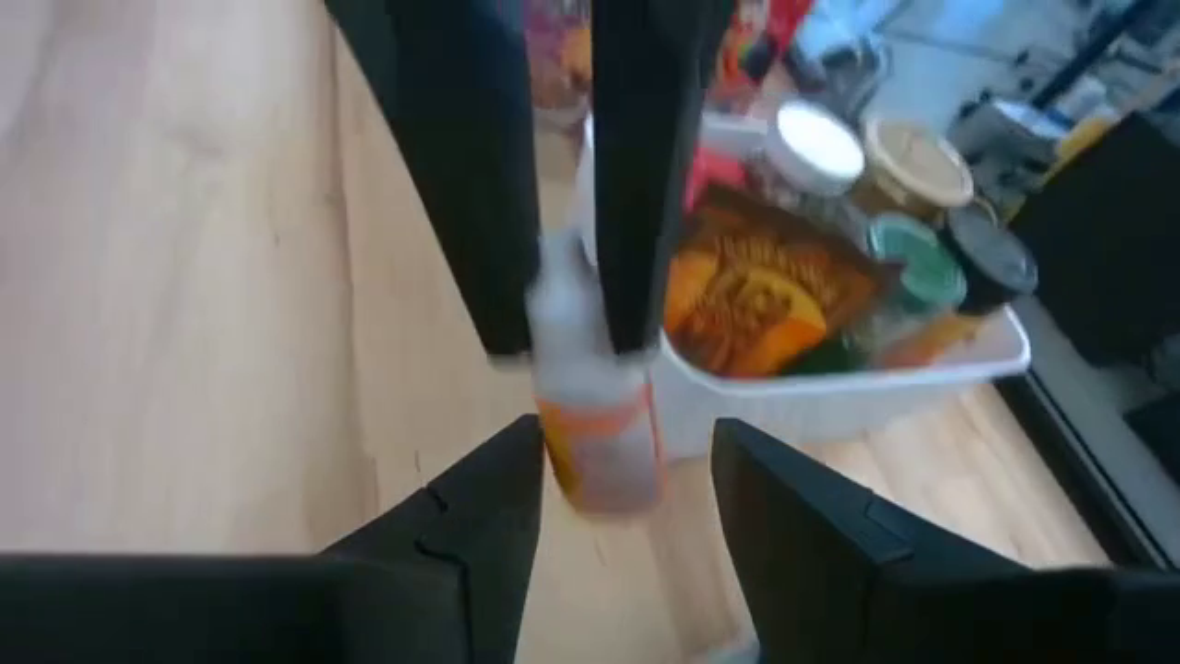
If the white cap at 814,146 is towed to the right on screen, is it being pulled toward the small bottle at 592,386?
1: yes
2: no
2

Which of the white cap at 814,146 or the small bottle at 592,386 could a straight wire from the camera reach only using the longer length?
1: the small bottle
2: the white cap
2

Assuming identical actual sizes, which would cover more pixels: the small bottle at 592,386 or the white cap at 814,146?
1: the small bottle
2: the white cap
1

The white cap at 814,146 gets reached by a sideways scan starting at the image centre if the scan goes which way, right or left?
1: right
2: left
1

